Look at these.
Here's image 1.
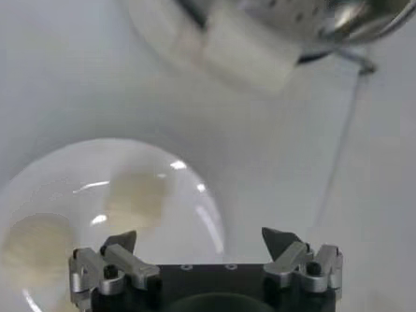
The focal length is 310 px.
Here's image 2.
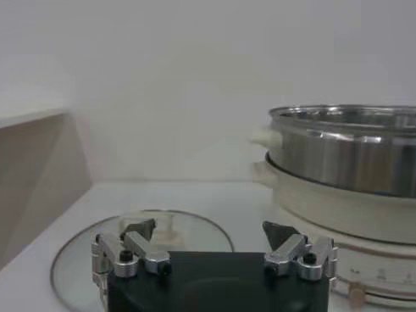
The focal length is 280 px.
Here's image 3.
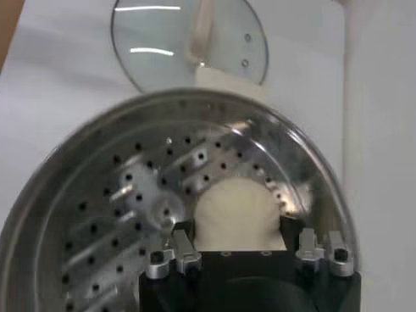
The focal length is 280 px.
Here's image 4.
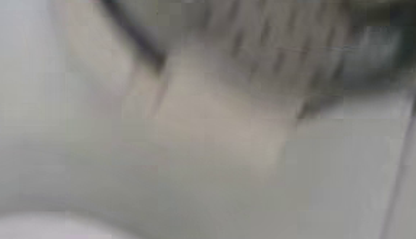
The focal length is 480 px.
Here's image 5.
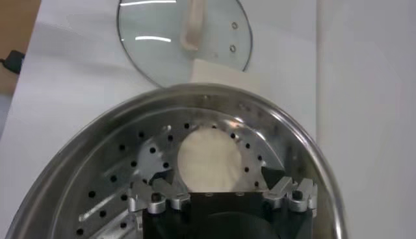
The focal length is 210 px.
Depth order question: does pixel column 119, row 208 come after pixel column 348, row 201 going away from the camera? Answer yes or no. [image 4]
no
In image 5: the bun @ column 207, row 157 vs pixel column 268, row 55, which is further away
pixel column 268, row 55
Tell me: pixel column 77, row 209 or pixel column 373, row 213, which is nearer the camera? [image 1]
pixel column 77, row 209
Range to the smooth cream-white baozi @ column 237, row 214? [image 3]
~8.7 inches
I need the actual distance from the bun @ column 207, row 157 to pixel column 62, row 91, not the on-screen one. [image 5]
~11.6 inches
